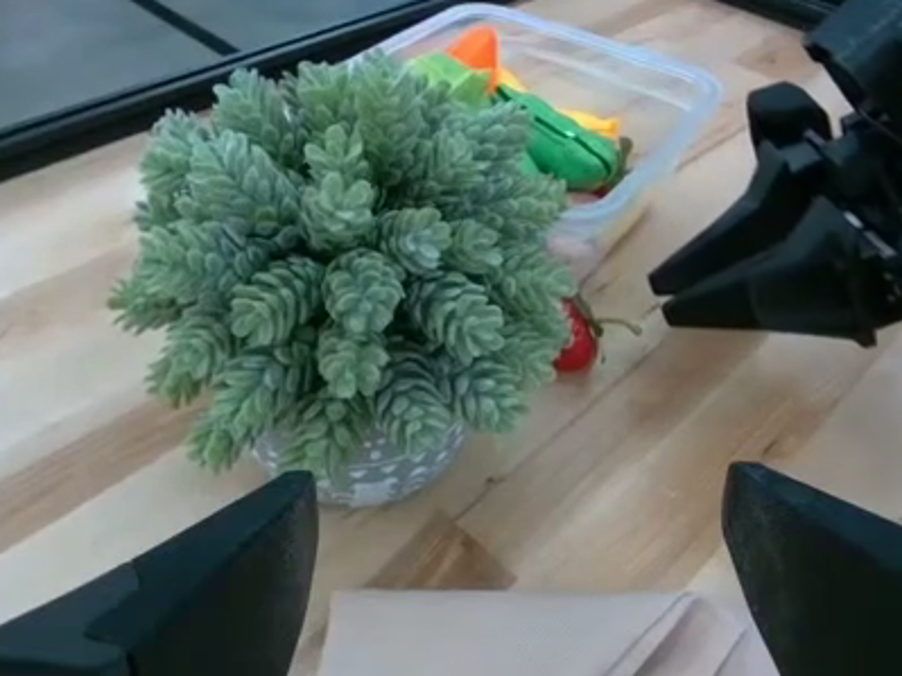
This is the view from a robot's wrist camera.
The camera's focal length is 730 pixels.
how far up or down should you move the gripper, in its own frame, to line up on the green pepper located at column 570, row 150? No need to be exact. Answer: You'd move 35 millimeters up.
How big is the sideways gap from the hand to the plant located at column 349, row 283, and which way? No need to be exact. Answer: 36 millimeters to the left, more or less.
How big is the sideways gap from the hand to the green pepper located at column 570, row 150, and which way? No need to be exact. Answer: 49 millimeters to the right, more or less.
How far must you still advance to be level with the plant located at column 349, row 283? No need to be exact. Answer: Around 85 millimeters to go.
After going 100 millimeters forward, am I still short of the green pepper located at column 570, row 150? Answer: Yes.
